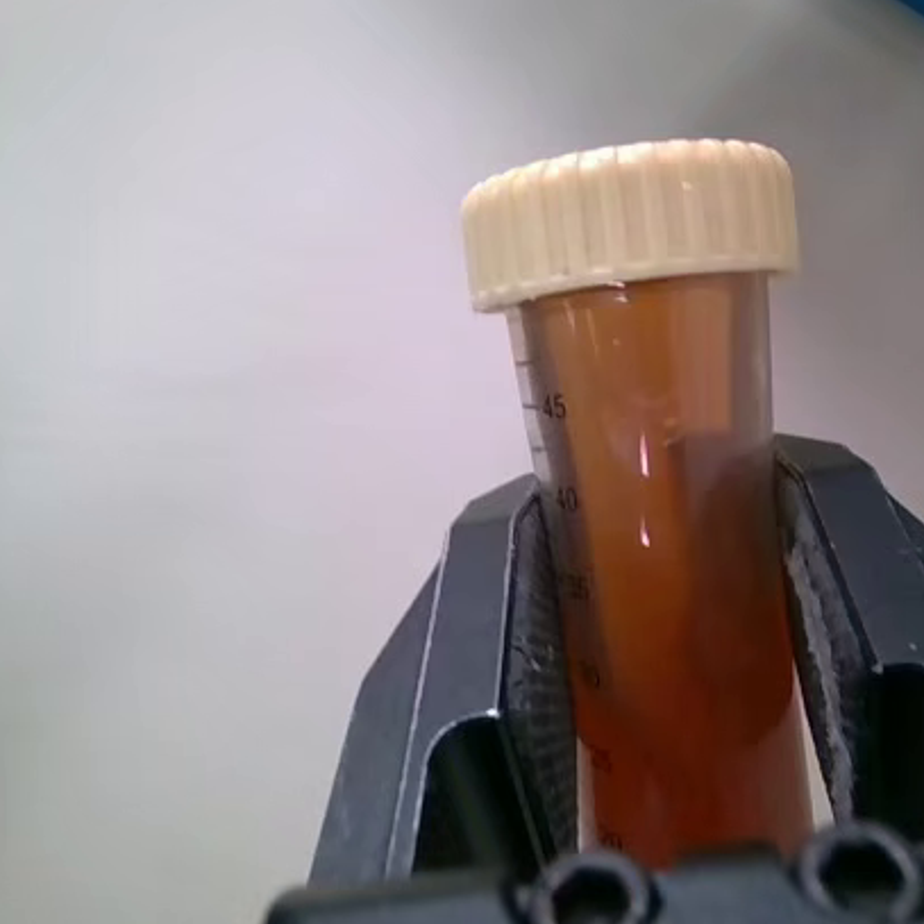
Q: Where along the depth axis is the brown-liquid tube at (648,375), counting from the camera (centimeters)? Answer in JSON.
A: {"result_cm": 7.9}
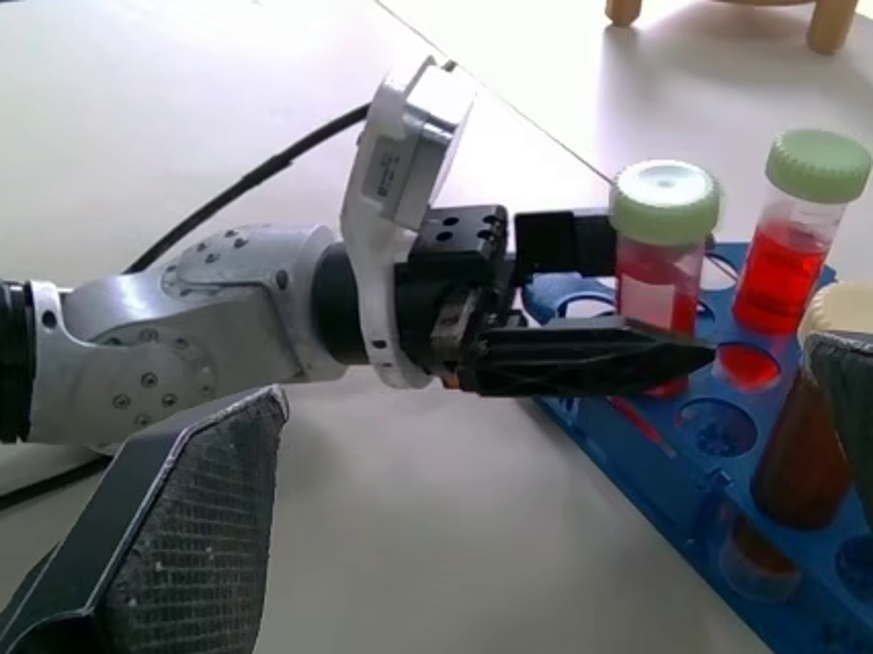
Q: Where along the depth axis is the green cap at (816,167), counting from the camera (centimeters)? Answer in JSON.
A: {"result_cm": 25.6}
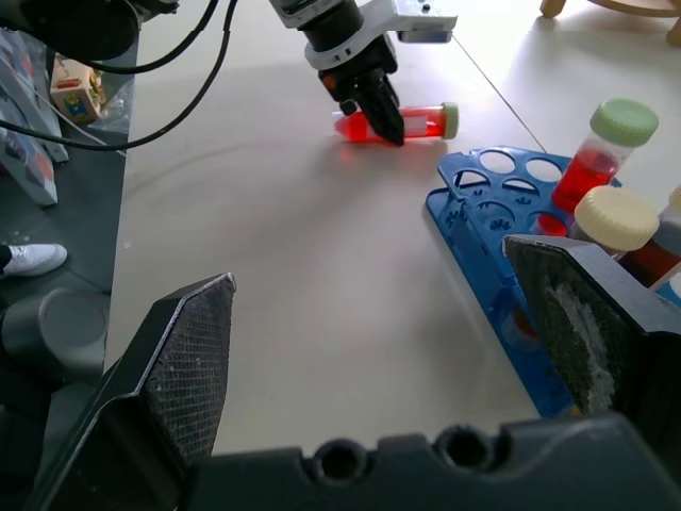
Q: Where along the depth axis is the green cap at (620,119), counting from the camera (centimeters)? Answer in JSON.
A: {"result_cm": 23.6}
